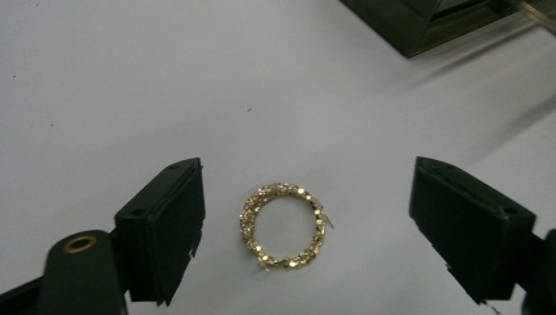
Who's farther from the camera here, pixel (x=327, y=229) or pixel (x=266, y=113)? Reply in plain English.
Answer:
pixel (x=266, y=113)
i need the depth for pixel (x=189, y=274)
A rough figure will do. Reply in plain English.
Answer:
Around 14 centimeters.
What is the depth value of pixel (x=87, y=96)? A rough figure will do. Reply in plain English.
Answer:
About 19 centimeters.
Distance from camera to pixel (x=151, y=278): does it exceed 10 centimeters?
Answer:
No
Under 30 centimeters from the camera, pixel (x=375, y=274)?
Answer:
Yes
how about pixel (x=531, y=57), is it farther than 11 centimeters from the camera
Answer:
Yes
